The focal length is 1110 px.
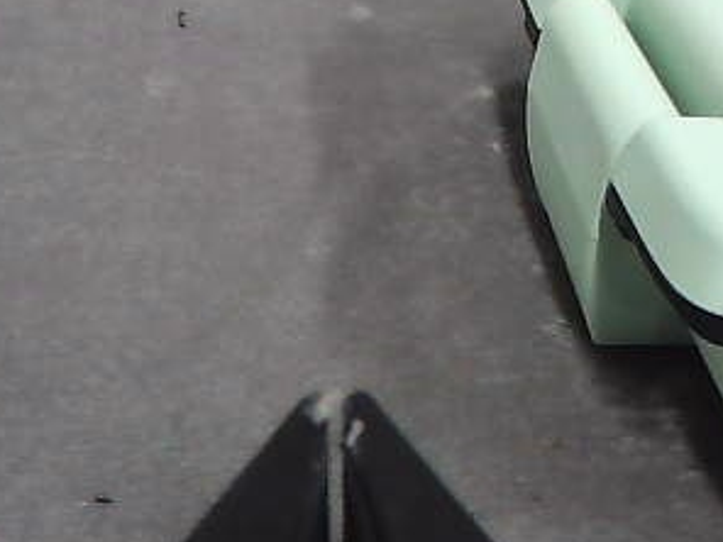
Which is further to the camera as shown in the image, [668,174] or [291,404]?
[291,404]

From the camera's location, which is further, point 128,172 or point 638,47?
point 128,172

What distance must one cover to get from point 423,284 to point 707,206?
0.359 feet

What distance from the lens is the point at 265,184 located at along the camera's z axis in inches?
14.13

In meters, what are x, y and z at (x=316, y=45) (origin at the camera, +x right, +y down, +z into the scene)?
(-0.018, -0.090, 0.437)

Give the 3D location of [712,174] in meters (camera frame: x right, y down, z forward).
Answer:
(0.075, -0.021, 0.238)

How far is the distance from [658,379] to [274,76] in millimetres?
189

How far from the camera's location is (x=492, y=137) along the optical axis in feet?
1.283

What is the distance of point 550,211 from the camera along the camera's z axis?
1.081ft

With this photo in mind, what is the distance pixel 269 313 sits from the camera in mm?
310

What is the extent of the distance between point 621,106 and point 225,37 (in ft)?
0.684

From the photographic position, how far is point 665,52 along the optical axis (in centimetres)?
29.3

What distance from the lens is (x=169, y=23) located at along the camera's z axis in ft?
1.454

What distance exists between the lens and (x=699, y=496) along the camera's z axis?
272mm

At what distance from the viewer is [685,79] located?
0.922 ft

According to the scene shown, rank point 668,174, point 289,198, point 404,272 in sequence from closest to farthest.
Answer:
point 668,174 → point 404,272 → point 289,198

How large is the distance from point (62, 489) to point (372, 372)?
0.084 m

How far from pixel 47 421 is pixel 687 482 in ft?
0.509

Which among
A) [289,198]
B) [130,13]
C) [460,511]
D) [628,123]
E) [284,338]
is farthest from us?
[130,13]

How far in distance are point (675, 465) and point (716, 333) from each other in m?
0.058

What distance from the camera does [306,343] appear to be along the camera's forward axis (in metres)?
0.303

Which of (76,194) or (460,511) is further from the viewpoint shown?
(76,194)

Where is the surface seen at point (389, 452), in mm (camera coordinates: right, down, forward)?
(3, 17, 106)
